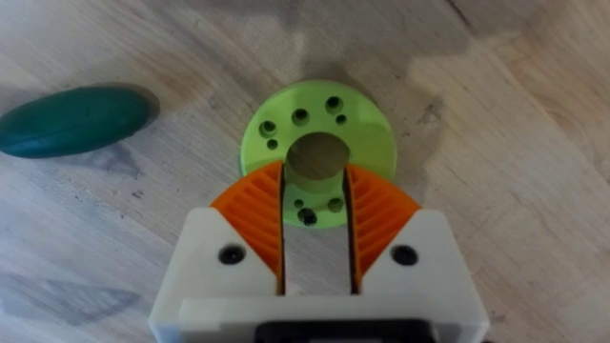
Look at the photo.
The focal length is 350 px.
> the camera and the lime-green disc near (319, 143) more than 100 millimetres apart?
yes
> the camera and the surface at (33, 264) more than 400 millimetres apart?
no
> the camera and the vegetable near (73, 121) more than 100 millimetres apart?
yes
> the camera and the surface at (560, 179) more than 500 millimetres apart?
no
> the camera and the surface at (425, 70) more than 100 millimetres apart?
yes
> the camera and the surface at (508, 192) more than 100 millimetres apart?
yes
